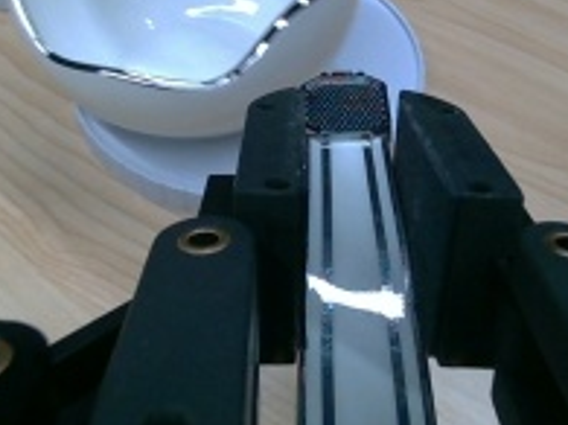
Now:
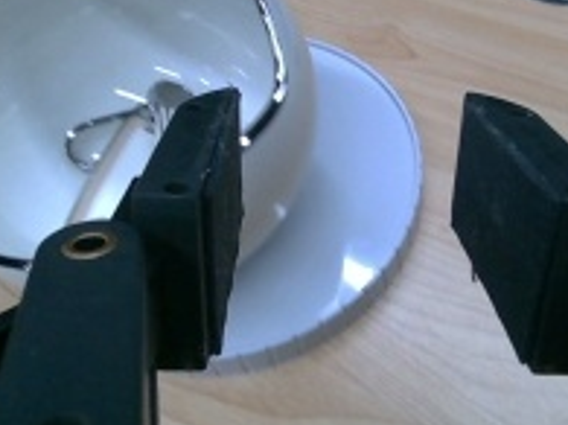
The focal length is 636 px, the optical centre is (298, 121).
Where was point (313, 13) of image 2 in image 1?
out of view
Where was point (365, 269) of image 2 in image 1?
hidden
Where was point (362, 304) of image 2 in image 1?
hidden
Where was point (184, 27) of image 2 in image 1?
out of view
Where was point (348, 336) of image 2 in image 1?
hidden
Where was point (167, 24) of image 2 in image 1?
out of view
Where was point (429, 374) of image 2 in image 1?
hidden
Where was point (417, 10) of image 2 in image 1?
out of view
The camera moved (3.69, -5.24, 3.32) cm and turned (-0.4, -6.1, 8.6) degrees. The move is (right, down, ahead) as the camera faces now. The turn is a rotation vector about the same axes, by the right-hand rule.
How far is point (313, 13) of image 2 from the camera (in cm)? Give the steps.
In image 1: out of view, so can't triangulate
Estimated depth ≈ 35.1 cm
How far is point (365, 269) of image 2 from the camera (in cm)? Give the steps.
In image 1: hidden, so can't triangulate
Estimated depth ≈ 23.3 cm
